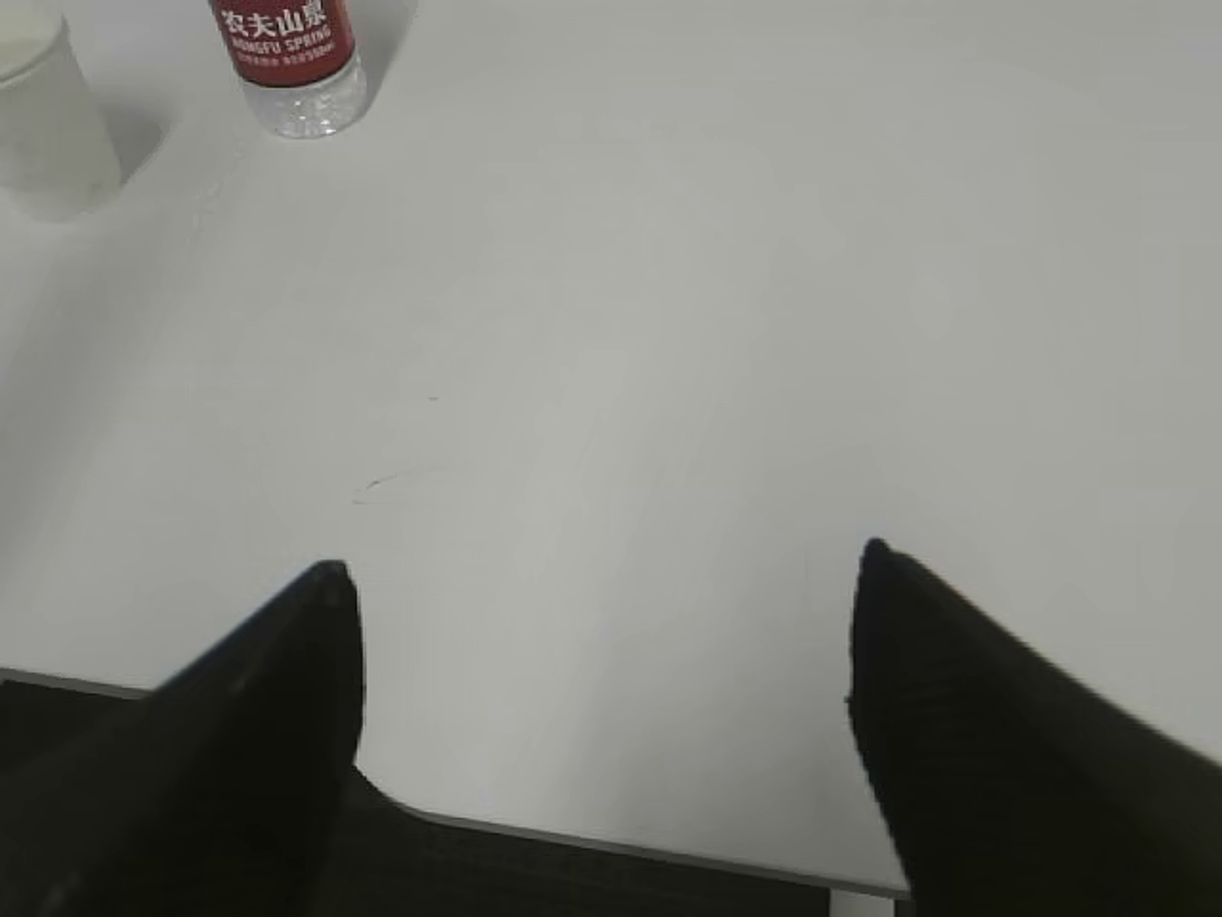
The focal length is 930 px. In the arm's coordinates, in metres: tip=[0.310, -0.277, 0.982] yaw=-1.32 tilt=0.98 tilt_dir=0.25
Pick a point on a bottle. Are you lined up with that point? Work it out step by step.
Bottle: at (293, 63)
Going straight down, the gripper lands at: (591, 857)
Gap right in the image ~ -0.149 m
Gap up in the image ~ 0.365 m
Image right, in the arm's axes = (cos(yaw), sin(yaw)) = (cos(-1.32), sin(-1.32)) = (0.248, -0.969)
Image up, in the arm's axes = (-sin(yaw), cos(yaw)) = (0.969, 0.248)
Move = gap right * image right + gap up * image up = -0.149 * (0.248, -0.969) + 0.365 * (0.969, 0.248) = (0.317, 0.235) m
New position = tip + move = (0.310, -0.277) + (0.317, 0.235) = (0.627, -0.042) m
Distance to move = sqrt(0.317**2 + 0.235**2) = 0.395 m
Lined up (within 0.02 m)? 0.395 >= 0.02, so no
